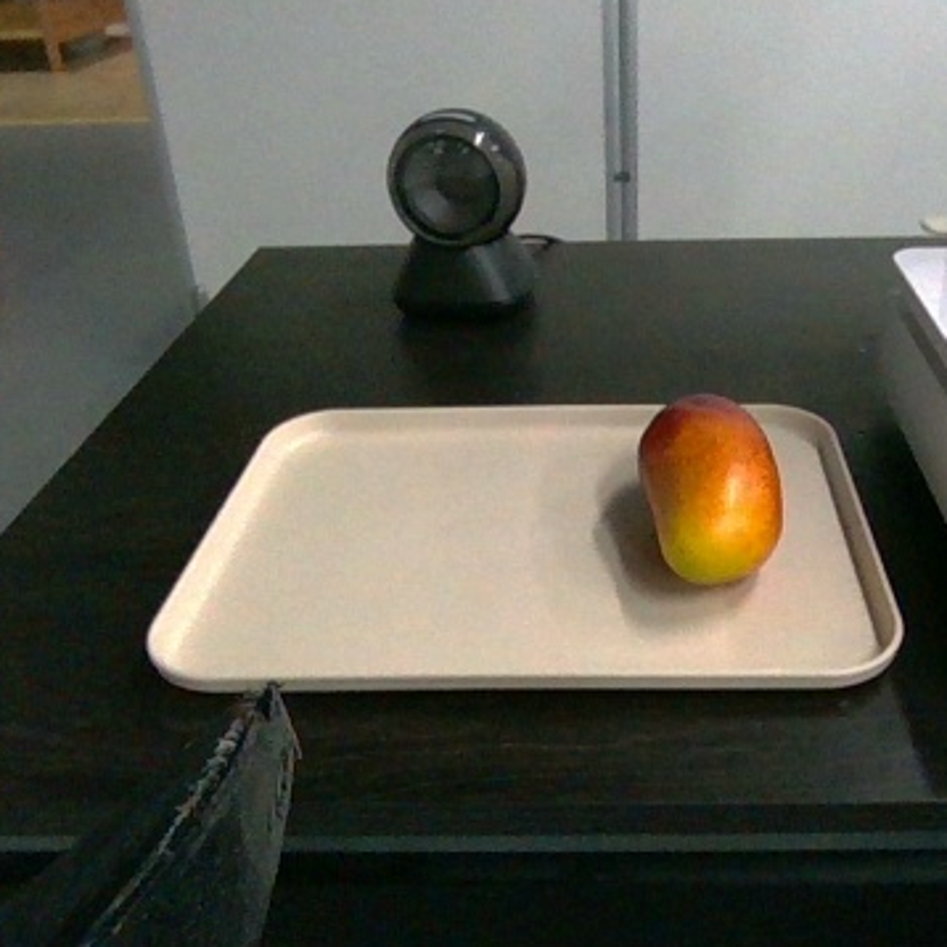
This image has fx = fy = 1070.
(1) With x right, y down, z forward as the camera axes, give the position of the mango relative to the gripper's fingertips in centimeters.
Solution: [3.0, -1.8, 34.3]
